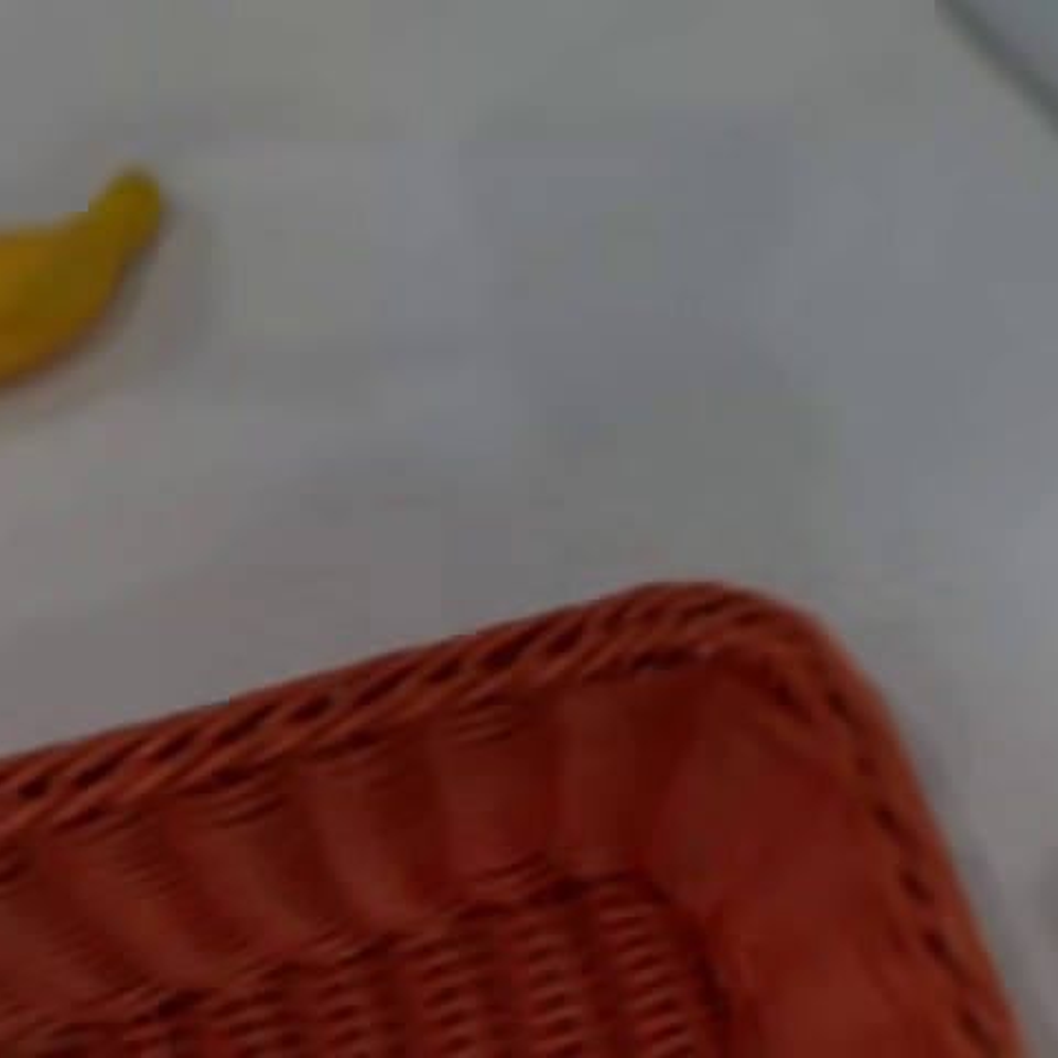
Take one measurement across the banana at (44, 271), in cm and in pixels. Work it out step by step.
Physical size ≈ 3.5 cm
Endpoints: (28, 228), (73, 343)
Size in pixels = √((73 - 28)² + (343 - 228)²) = 123 px
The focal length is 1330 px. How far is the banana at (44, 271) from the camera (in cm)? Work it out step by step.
Distance from the camera = focal length · physical size / size in pixels = 1330 · 3.5 / 123 = 37.8 cm
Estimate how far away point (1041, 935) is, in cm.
34.0
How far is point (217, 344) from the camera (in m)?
0.406
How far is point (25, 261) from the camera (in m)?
0.387
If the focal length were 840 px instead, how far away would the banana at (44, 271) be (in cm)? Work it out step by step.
Distance from the camera = focal length · physical size / size in pixels = 840 · 3.5 / 123 = 23.9 cm
